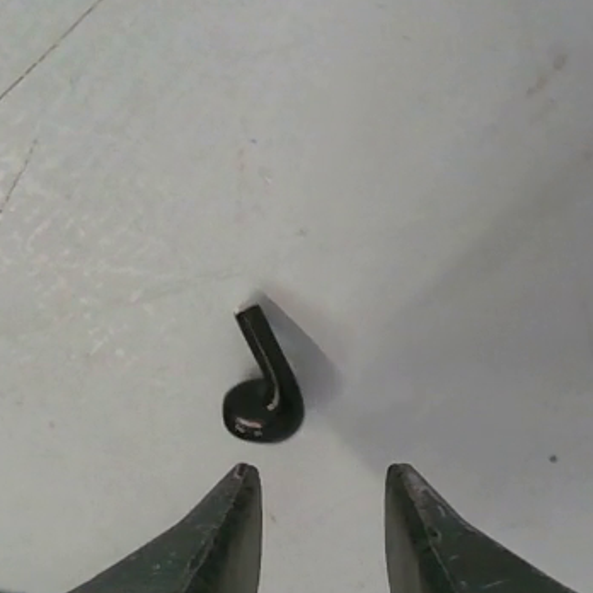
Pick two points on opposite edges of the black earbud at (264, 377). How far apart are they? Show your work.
Real size ~ 3.1 cm
Edges: (264, 312), (264, 442)
Apparent size = 442 - 312 = 130 px
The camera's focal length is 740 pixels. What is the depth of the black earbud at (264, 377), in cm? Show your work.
Depth = focal length * real size / apparent size = 740 * 3.1 / 130 = 17.6 cm
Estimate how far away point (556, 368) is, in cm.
16.9
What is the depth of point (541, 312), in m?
0.163
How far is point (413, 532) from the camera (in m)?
0.104
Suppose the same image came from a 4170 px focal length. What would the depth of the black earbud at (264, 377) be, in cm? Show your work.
Depth = focal length * real size / apparent size = 4170 * 3.1 / 130 = 99.4 cm
